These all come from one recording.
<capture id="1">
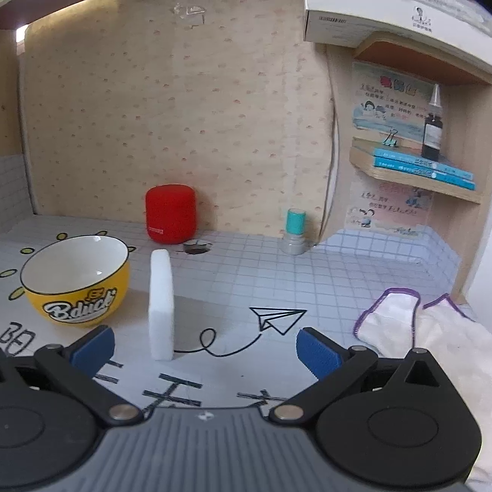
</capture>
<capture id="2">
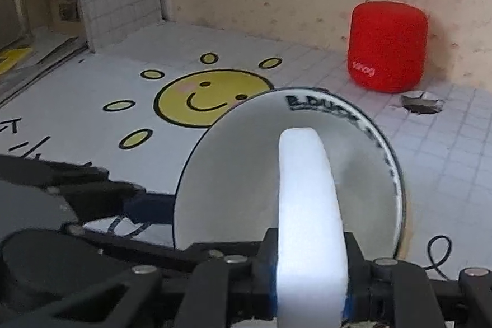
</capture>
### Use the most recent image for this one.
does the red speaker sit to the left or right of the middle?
Right

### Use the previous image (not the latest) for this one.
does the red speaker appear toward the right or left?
Left

